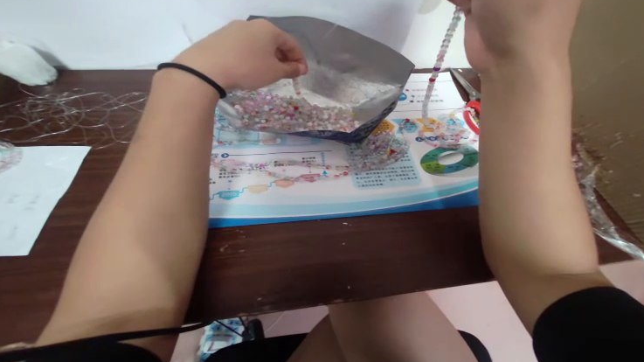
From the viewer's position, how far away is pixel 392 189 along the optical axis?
321 millimetres

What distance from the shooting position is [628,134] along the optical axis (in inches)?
10.70

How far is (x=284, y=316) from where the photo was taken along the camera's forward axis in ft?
2.943

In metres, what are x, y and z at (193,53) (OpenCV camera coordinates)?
(-0.087, -0.114, 0.179)

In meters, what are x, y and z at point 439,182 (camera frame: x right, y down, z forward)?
(0.140, 0.002, 0.325)

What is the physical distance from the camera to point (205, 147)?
8.16 inches

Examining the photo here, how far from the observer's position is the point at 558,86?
138 mm

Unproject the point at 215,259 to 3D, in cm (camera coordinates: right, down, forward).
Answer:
(-9.9, 9.5, 28.8)

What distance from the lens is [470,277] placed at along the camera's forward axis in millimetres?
288

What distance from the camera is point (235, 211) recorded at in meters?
0.307

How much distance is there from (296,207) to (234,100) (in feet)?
0.663

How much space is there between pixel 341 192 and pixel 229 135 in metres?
0.167

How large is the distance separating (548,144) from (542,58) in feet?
0.242

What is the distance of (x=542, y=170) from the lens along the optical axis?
17.7 centimetres

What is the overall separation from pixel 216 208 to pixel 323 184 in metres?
0.116

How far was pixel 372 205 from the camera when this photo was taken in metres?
0.312

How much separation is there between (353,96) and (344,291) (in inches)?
11.81

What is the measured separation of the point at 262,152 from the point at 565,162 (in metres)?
0.289
